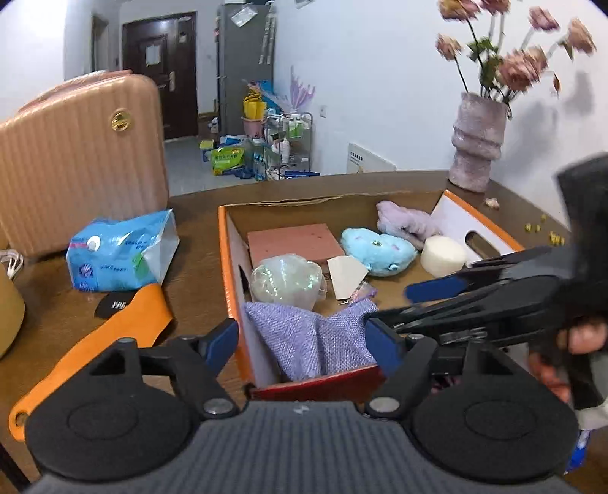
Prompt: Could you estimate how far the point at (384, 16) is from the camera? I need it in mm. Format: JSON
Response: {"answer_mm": 944}

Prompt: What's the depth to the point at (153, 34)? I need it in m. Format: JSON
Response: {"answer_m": 2.813}

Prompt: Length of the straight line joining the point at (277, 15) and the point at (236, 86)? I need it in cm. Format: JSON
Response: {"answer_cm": 87.5}

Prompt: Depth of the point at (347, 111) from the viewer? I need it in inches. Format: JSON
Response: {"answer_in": 57.9}

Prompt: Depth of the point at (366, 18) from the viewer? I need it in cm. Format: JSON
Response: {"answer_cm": 105.8}

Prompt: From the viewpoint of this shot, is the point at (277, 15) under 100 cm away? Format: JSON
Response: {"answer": false}

